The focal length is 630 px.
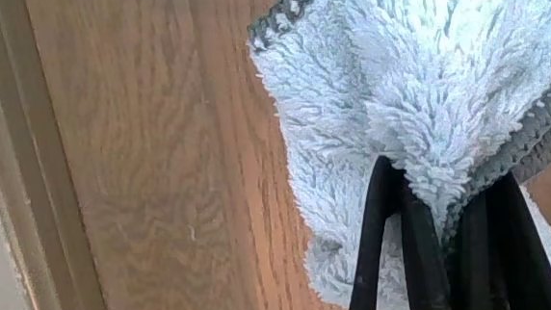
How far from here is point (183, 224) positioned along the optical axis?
21.19 inches

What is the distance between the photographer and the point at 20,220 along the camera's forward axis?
18.71 inches

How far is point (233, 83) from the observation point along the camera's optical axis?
49.0cm

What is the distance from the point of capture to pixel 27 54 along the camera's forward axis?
1.588 ft

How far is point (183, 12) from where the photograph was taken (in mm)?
476

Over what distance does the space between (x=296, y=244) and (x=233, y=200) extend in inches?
2.50

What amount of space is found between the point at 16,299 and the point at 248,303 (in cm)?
18.0

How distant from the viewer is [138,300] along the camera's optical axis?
0.57 metres

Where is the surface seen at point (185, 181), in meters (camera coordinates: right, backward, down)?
(-0.069, -0.524, 0.022)

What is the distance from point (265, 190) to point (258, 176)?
0.042 feet

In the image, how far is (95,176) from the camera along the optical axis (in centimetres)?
53.1

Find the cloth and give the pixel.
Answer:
(442, 38)

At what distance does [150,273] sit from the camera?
0.56m

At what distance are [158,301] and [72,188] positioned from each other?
122 mm

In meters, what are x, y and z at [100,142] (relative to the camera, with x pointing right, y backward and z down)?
(-0.132, -0.519, -0.009)
